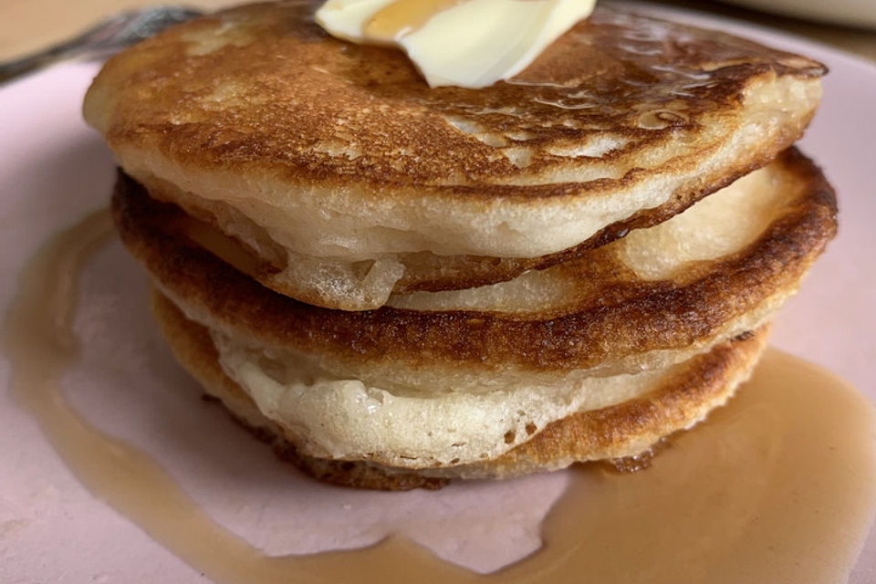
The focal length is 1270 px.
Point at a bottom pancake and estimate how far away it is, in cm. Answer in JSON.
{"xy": [526, 456], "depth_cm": 18.6}
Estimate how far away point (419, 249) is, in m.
0.17
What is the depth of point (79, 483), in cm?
18.8
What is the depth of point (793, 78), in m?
0.20
